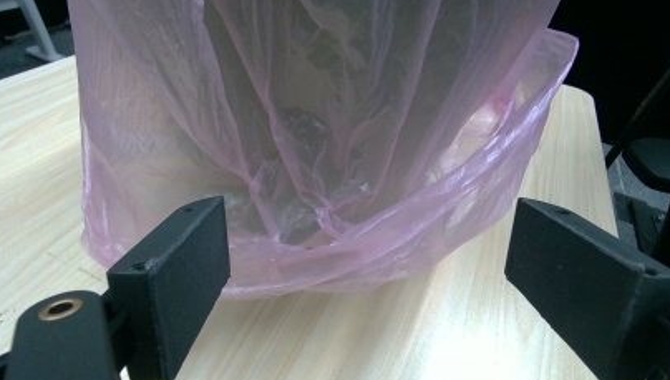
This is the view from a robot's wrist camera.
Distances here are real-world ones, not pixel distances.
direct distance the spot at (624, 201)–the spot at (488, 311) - 156.6 cm
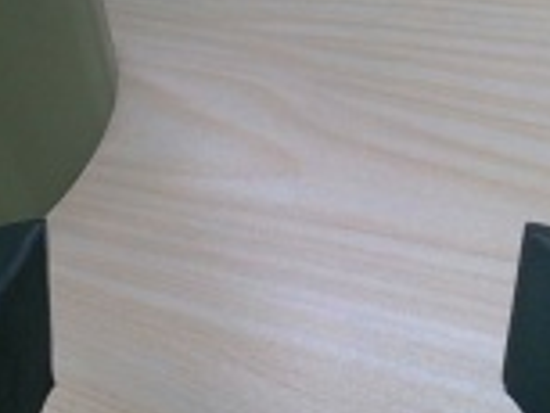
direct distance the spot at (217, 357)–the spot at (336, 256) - 3.7 cm
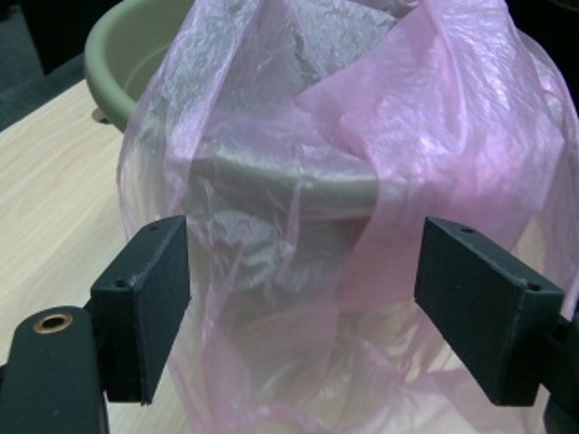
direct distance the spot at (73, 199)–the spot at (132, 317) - 35.6 cm
